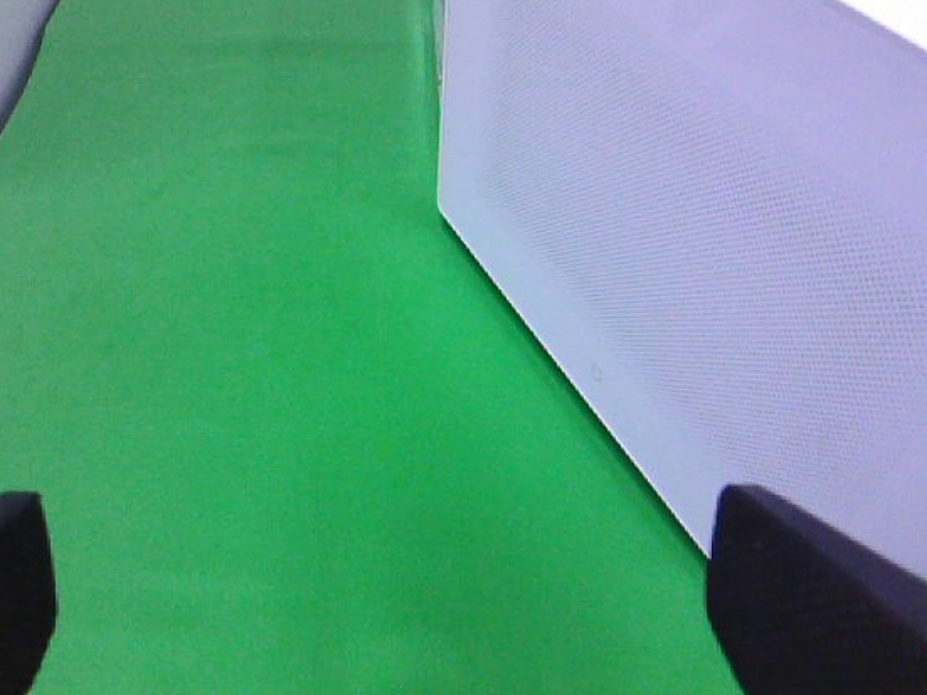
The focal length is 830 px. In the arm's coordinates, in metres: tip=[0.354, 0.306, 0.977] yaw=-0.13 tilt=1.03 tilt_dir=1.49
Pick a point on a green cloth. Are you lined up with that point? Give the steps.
Green cloth: at (273, 389)
Spot straight below the gripper: below the picture
Gap right in the picture ≈ -0.078 m
Gap up in the picture ≈ 0.216 m
Picture right, in the arm's axes = (cos(yaw), sin(yaw)) = (cos(-0.13), sin(-0.13)) = (0.992, -0.130)
Picture up, in the arm's axes = (-sin(yaw), cos(yaw)) = (0.130, 0.992)
Move = gap right · picture right + gap up · picture up = -0.078 · (0.992, -0.130) + 0.216 · (0.130, 0.992) = (-0.049, 0.224) m
Goal = tip + move = (0.354, 0.306) + (-0.049, 0.224) = (0.305, 0.530) m
Distance to move = √((-0.049)² + 0.224²) = 0.229 m
Lined up (within 0.02 m)? 0.229 ≥ 0.02, so no
